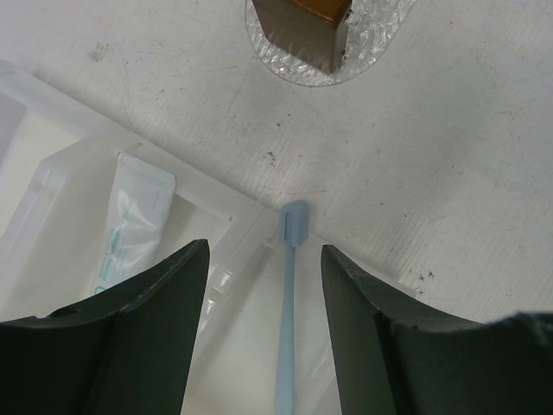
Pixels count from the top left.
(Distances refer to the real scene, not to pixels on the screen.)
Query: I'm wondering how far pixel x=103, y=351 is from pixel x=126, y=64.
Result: Roughly 281 mm.
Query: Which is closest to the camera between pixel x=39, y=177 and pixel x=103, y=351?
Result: Pixel x=103, y=351.
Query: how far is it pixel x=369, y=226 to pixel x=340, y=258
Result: Roughly 149 mm.
